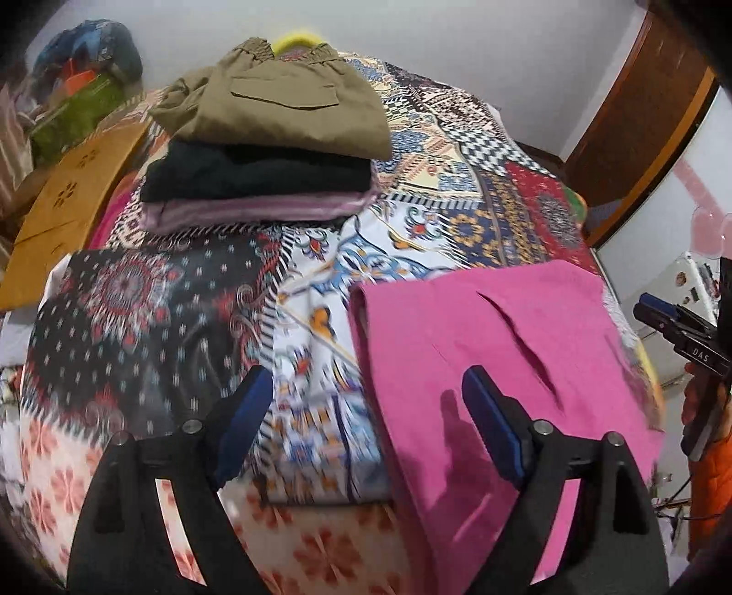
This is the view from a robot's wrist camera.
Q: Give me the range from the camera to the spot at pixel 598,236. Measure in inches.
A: Estimated at 42 in.
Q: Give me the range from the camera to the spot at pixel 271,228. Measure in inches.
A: Estimated at 11 in.
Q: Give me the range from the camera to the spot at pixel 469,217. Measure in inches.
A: Estimated at 12 in.
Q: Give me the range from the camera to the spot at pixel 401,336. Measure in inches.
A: Estimated at 6 in.
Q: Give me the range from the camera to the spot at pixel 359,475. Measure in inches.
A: Estimated at 5 in.
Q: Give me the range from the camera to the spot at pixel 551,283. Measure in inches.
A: Estimated at 10 in.
